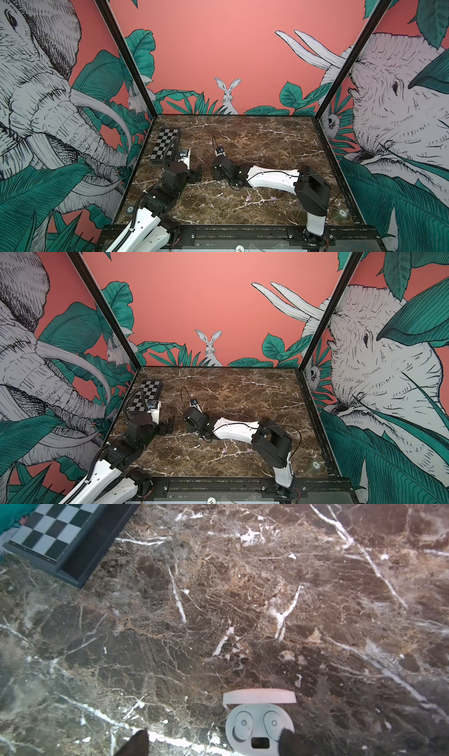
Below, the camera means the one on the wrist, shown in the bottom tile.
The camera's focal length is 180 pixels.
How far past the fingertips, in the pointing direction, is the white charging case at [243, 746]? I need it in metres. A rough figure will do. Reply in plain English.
Along the gripper's pointing direction, the white charging case at [243, 746] lies ahead of the fingertips by 0.04 m.

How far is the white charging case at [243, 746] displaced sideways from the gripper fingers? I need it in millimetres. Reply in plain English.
The horizontal offset in the image from the tool tip to the white charging case at [243, 746] is 29 mm right.

